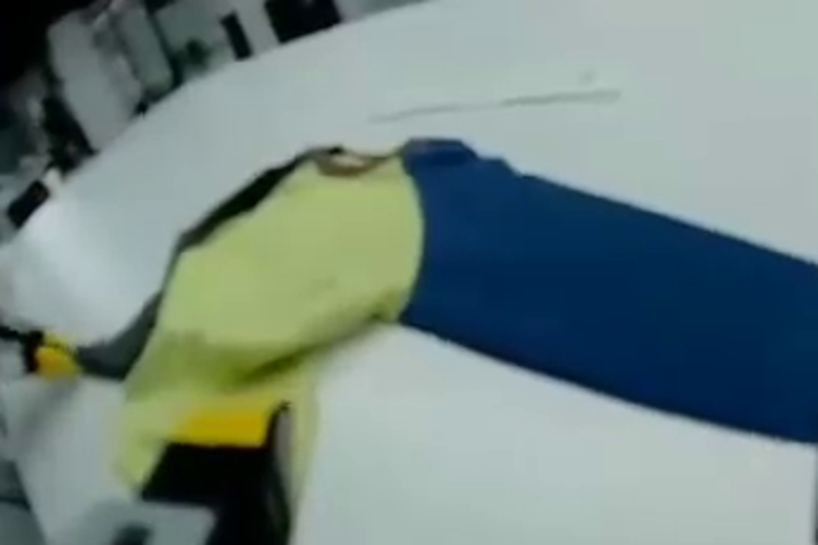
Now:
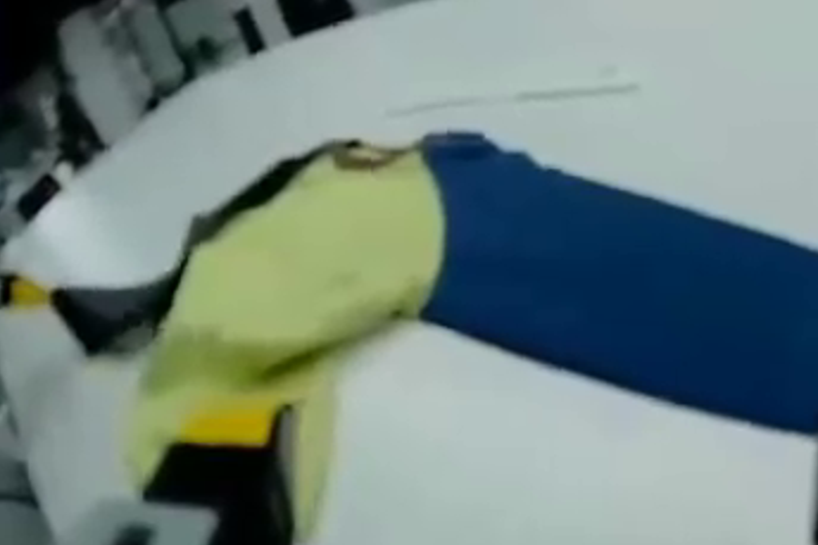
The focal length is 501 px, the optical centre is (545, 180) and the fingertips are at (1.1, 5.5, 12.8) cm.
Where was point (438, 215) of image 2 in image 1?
[418, 221]
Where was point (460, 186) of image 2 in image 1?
[439, 193]
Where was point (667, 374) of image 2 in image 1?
[646, 380]
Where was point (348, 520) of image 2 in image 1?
[330, 521]
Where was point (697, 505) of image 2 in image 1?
[681, 509]
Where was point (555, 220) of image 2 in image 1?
[533, 226]
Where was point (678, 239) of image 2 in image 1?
[656, 245]
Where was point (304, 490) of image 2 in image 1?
[295, 490]
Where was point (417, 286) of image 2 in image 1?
[395, 291]
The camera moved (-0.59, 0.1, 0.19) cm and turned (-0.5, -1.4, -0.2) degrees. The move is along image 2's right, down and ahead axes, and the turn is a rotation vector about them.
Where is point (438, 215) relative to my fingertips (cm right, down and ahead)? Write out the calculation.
In image 1: (418, 221)
Lens distortion: small
With the camera's turn undone = (418, 221) rotated by (0.5, 1.4, 0.2) degrees = (431, 216)
Disparity in x = 431 − 438 = -7 px, too small to triangulate
Depth by eye ≈ 34.8 cm
Right of the camera ≈ -7.6 cm
Down from the camera ≈ 2.5 cm
From the fingertips = (right, down, depth) − fingertips = (-7.6, 2.5, 34.8) − (1.1, 5.5, 12.8) = (-8.7, -3.0, 22.0) cm
Between the fingers? no
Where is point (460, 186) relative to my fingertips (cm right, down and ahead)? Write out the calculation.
In image 1: (439, 193)
Lens distortion: small
With the camera's turn undone = (439, 193) rotated by (0.5, 1.4, 0.2) degrees = (452, 188)
Disparity in x = 452 − 460 = -8 px, too small to triangulate
Depth by eye ≈ 37.5 cm
Right of the camera = (x − centre x) × depth ÷ focal length = (460 − 545) × 37.5 ÷ 501 = -6.4 cm
Down from the camera = (y − centre y) × depth ÷ focal length = (186 − 180) × 37.5 ÷ 501 = 0.4 cm
From the fingertips = (right, down, depth) − fingertips = (-6.4, 0.4, 37.5) − (1.1, 5.5, 12.8) = (-7.5, -5.1, 24.7) cm
Between the fingers? no
